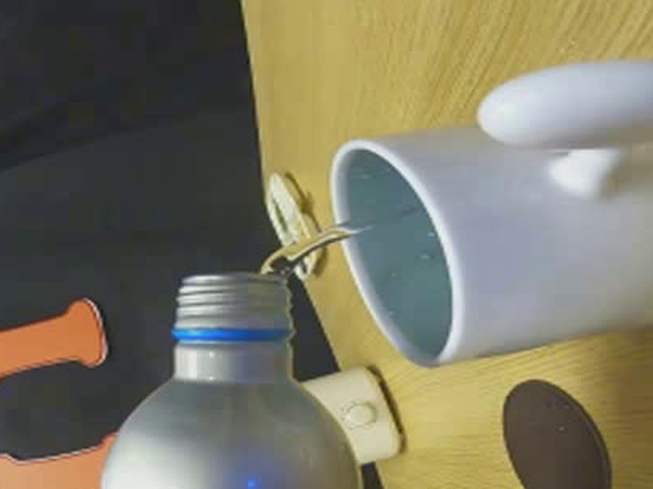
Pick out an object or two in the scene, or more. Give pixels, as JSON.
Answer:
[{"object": "cup", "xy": [549, 251]}, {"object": "coaster", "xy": [557, 451]}]

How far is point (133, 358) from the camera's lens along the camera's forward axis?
686mm

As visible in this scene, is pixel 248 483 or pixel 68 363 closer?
pixel 248 483

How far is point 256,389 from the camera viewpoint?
0.105 meters

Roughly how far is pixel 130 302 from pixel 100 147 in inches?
11.97

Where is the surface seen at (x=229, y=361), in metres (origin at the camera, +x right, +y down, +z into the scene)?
(-0.020, 0.028, 0.106)

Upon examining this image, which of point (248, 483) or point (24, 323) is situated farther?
point (24, 323)

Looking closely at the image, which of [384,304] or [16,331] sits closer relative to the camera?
[384,304]

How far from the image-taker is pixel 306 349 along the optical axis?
67.1 cm

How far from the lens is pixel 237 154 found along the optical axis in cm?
80.5

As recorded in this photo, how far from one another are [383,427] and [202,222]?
1.492 ft

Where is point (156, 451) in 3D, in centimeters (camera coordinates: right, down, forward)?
(-3.3, 4.7, 9.2)

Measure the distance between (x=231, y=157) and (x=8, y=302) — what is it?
1.403 feet

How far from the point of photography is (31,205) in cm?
73.8

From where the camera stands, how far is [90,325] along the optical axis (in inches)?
27.30

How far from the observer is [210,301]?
0.360 ft

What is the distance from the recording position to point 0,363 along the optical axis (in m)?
0.653
